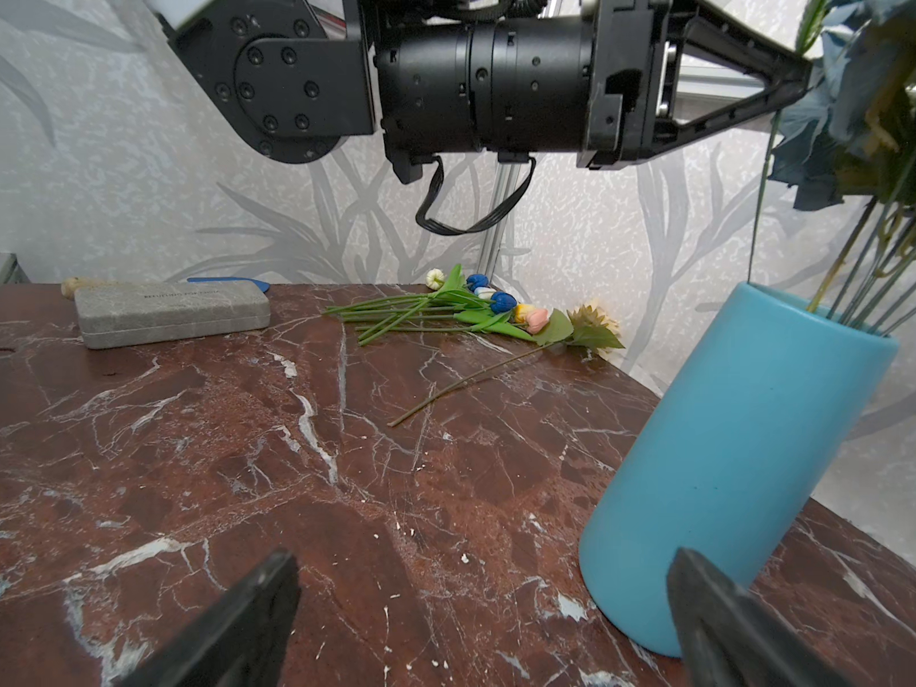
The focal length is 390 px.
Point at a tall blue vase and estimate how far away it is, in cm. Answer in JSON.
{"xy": [758, 411], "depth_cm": 19.0}
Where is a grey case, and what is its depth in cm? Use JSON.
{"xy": [124, 313], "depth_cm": 37.1}
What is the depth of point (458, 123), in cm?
19.8
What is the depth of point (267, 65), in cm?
16.5
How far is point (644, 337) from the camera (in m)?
0.643
